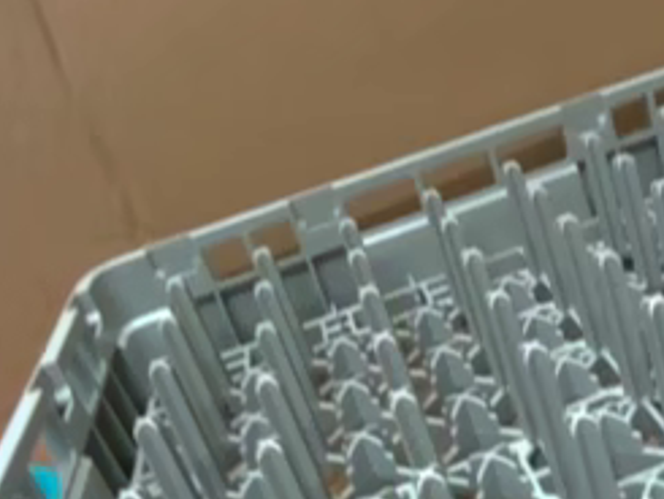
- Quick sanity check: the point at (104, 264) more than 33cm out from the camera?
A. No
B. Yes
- B
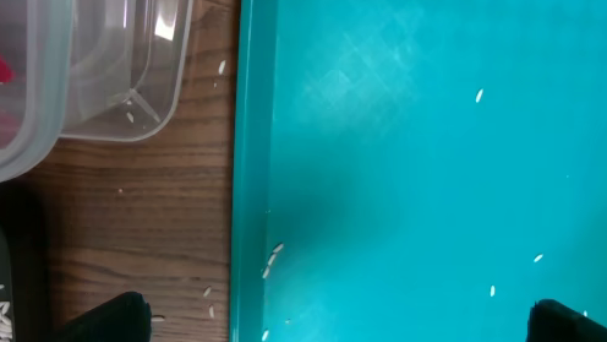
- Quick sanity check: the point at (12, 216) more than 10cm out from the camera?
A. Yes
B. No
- A
